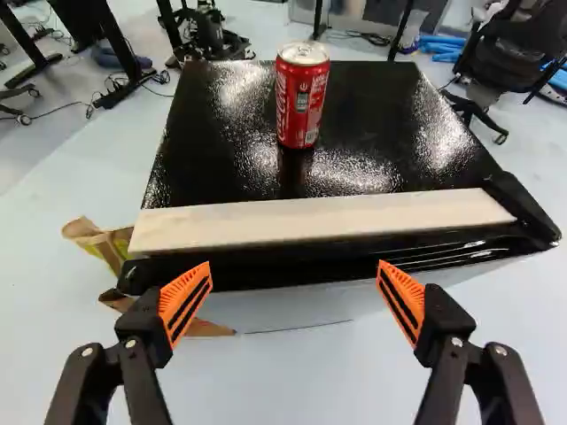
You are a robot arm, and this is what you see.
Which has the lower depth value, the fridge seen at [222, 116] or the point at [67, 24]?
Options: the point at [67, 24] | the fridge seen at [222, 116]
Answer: the fridge seen at [222, 116]
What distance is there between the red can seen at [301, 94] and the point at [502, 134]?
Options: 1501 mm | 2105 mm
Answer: 2105 mm
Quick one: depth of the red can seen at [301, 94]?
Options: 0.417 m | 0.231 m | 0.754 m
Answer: 0.231 m
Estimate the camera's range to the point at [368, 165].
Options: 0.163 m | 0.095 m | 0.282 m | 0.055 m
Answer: 0.282 m
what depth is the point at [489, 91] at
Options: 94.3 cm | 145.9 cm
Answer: 145.9 cm
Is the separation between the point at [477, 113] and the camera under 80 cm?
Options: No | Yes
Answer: No
